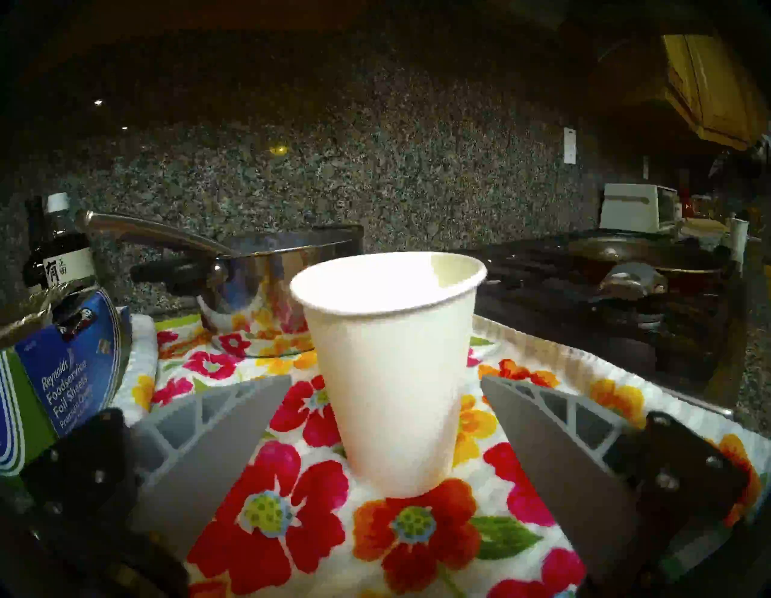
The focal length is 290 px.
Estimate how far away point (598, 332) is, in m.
0.26
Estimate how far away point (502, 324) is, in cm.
29.8
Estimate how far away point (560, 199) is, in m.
0.88
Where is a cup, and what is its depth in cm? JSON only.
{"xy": [392, 368], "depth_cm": 10.1}
